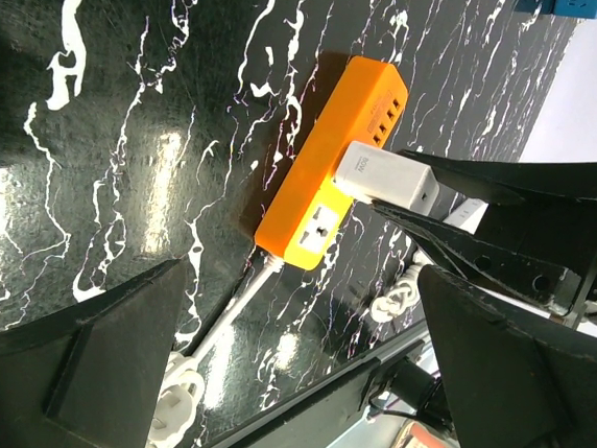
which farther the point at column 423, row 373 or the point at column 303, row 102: The point at column 423, row 373
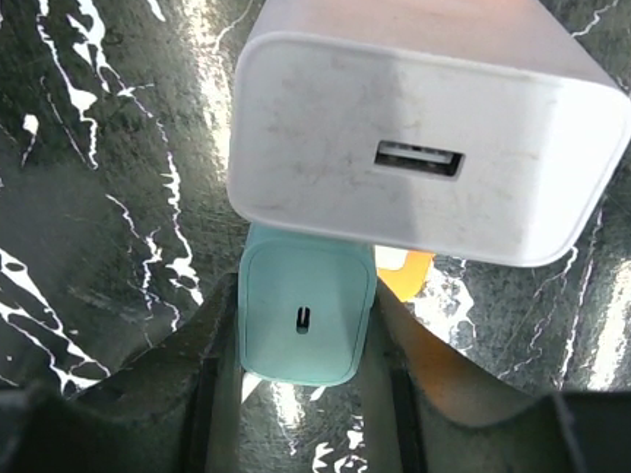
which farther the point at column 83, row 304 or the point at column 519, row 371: The point at column 83, row 304
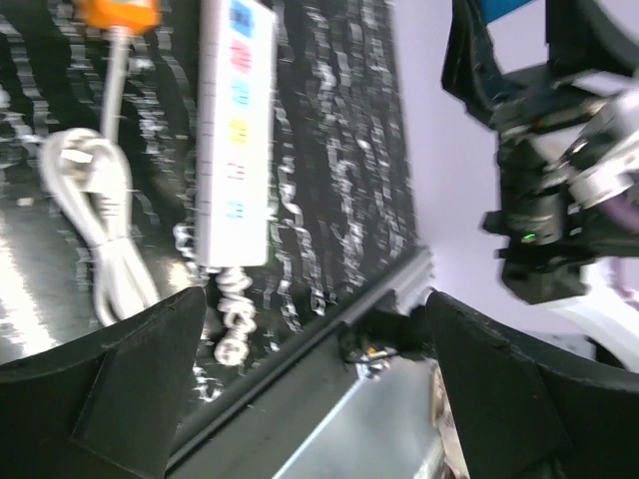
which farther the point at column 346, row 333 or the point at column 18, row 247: The point at column 346, row 333
